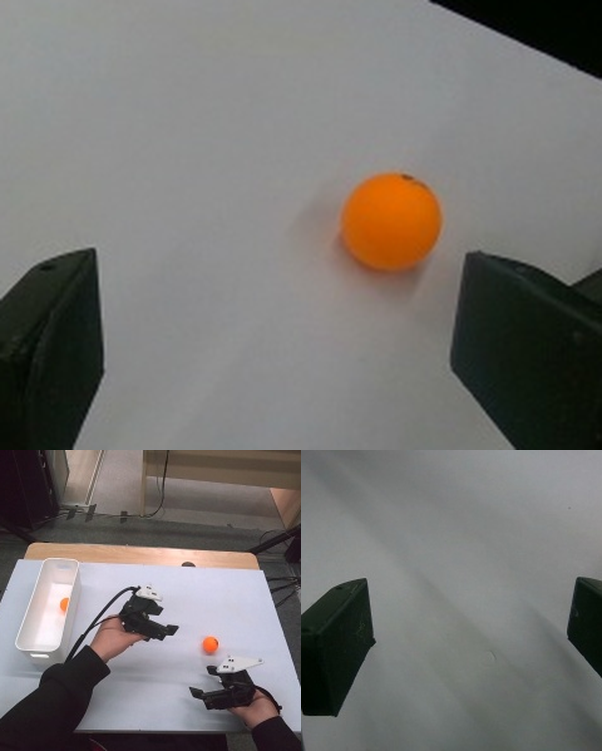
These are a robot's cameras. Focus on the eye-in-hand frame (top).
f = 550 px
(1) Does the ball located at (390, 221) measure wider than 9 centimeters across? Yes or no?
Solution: No.
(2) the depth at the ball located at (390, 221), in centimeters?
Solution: 21.3 centimeters.
